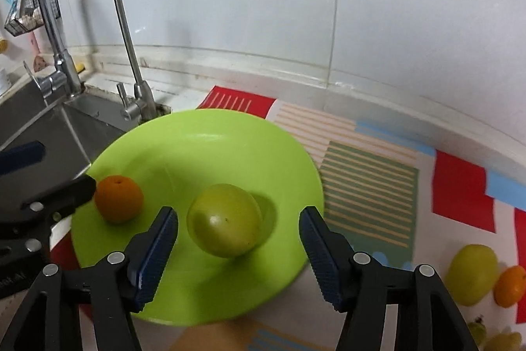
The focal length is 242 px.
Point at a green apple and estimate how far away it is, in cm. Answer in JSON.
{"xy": [224, 220], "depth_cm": 13.8}
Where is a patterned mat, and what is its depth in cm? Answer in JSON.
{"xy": [391, 189], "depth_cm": 19.5}
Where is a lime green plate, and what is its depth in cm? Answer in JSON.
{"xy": [195, 138], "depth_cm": 25.3}
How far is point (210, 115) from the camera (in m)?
0.268
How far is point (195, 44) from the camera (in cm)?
32.9
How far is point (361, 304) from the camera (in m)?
0.051
